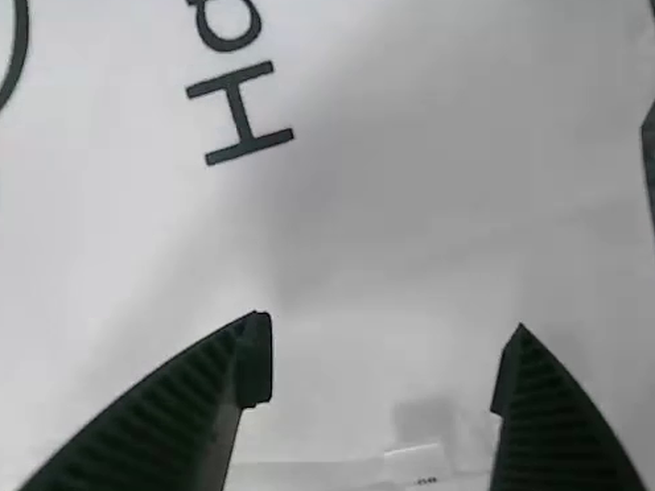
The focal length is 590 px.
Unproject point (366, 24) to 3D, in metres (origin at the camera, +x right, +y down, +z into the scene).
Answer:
(0.009, -0.050, 0.134)

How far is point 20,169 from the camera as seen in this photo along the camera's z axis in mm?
141

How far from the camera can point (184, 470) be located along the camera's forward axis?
0.087 m

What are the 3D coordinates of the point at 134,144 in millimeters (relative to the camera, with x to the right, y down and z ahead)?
(-46, -24, 140)

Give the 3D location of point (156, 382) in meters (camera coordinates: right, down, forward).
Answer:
(-0.030, 0.024, 0.105)

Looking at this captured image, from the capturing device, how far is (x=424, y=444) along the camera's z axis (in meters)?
0.163

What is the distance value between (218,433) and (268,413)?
60mm

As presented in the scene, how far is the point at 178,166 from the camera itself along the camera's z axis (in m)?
0.141

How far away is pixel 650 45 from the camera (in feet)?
0.446

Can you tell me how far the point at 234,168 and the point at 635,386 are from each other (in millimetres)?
118

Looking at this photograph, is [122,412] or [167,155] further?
[167,155]

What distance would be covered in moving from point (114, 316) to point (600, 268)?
0.402ft

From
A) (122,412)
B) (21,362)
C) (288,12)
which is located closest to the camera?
(122,412)

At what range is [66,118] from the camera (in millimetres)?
138

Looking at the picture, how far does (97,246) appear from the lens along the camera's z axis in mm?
147

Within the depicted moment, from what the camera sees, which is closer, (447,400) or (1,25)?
(1,25)

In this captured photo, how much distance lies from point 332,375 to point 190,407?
0.062m

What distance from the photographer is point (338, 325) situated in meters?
0.153

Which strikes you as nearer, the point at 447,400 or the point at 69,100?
the point at 69,100

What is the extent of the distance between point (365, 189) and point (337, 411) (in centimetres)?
6.0

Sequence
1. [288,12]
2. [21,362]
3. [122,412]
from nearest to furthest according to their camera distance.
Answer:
[122,412] < [288,12] < [21,362]

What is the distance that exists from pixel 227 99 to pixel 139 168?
0.027 meters

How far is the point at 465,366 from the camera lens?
0.512ft
